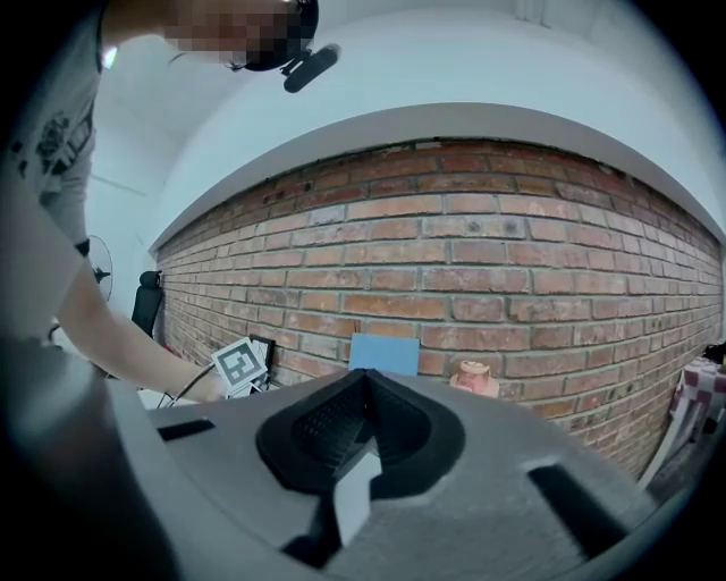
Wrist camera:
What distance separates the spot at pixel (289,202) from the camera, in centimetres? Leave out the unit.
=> 49.3
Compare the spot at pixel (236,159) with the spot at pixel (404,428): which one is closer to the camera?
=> spot at pixel (404,428)
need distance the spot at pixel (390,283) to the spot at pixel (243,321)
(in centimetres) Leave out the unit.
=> 51.8
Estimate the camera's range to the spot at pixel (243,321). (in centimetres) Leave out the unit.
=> 51.8
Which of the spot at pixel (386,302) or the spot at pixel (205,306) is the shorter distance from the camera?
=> spot at pixel (386,302)
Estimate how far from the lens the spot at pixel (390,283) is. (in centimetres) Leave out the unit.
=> 37.1
